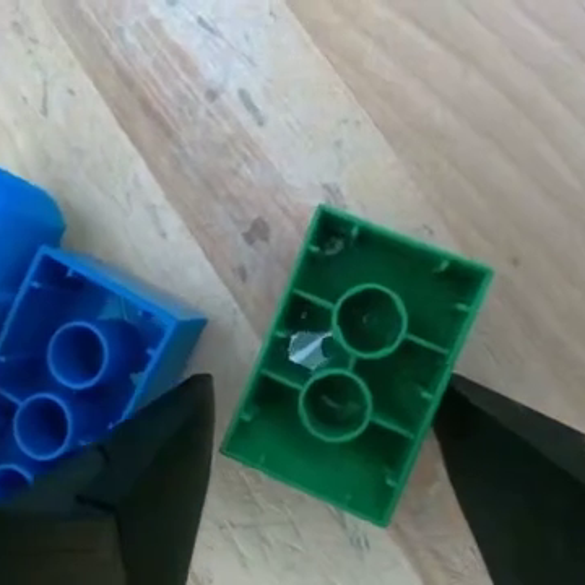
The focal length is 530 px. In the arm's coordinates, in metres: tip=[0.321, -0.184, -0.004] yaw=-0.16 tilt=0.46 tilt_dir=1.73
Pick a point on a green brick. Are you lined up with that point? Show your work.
Green brick: at (385, 293)
Going straight down, the gripper lands at: (321, 389)
Gap right in the image ≈ 0.012 m
Gap up in the image ≈ 0.017 m
Image right, in the arm's axes = (cos(yaw), sin(yaw)) = (cos(-0.16), sin(-0.16)) = (0.987, -0.159)
Image up, in the arm's axes = (-sin(yaw), cos(yaw)) = (0.159, 0.987)
Move = gap right · image right + gap up · image up = 0.012 · (0.987, -0.159) + 0.017 · (0.159, 0.987) = (0.015, 0.015) m
New position = tip + move = (0.321, -0.184) + (0.015, 0.015) = (0.336, -0.169) m
Distance to move = √(0.015² + 0.015²) = 0.021 m
Lined up (within 0.02 m)? 0.021 ≥ 0.02, so no
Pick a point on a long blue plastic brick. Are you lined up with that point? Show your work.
Long blue plastic brick: at (96, 342)
Going straight down, the gripper lands at: (321, 389)
Gap right in the image ≈ -0.045 m
Gap up in the image ≈ 0.010 m
Image right, in the arm's axes = (cos(yaw), sin(yaw)) = (cos(-0.16), sin(-0.16)) = (0.987, -0.159)
Image up, in the arm's axes = (-sin(yaw), cos(yaw)) = (0.159, 0.987)
Move = gap right · image right + gap up · image up = -0.045 · (0.987, -0.159) + 0.010 · (0.159, 0.987) = (-0.043, 0.017) m
New position = tip + move = (0.321, -0.184) + (-0.043, 0.017) = (0.278, -0.167) m
Distance to move = √((-0.043)² + 0.017²) = 0.046 m
Lined up (within 0.02 m)? 0.046 ≥ 0.02, so no
